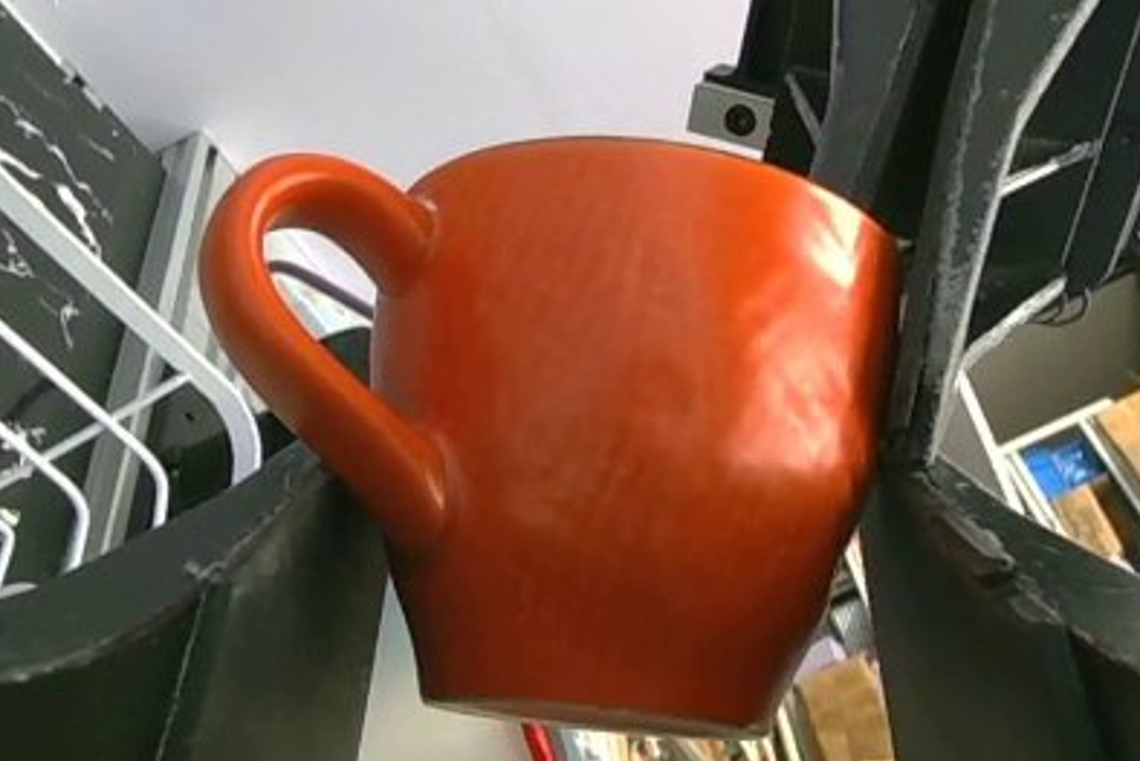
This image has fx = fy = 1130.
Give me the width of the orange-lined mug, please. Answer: Close to 6 centimetres.
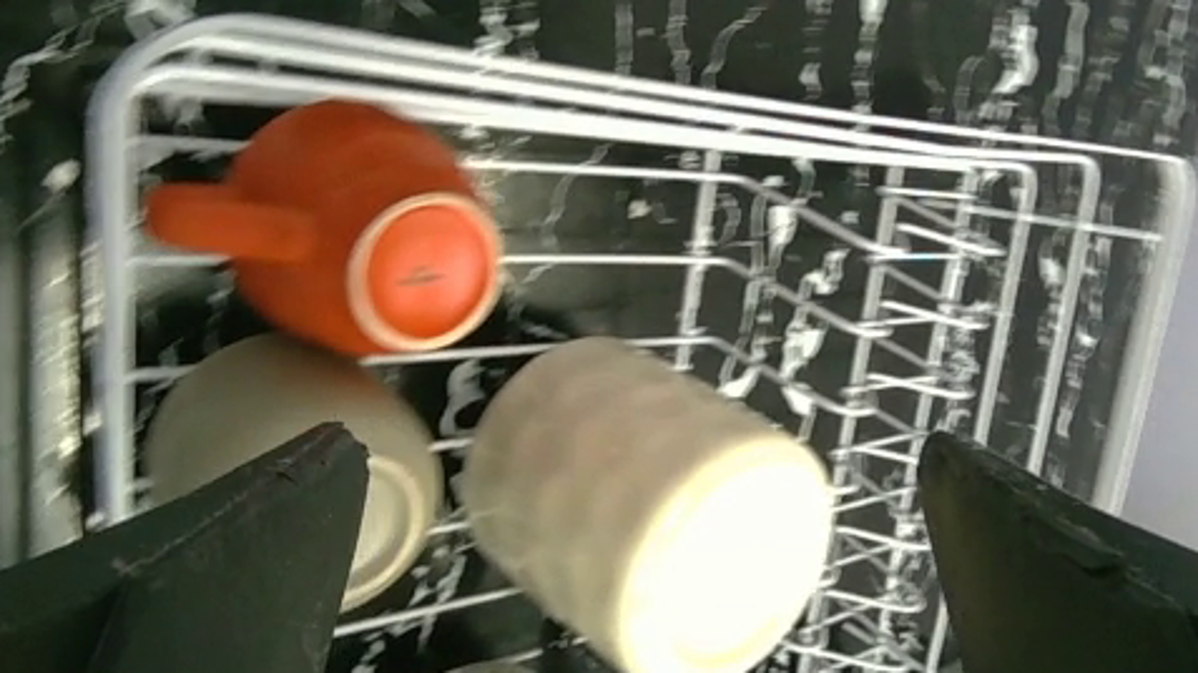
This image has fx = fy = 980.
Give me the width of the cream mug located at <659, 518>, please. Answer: Close to 8 centimetres.
